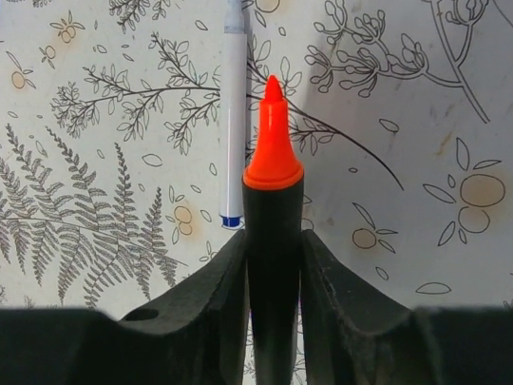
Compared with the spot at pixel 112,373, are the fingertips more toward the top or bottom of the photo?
top
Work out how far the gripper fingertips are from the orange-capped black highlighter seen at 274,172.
4.6cm
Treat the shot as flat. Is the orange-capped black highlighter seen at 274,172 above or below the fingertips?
above
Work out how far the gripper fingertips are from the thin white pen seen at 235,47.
7.0cm
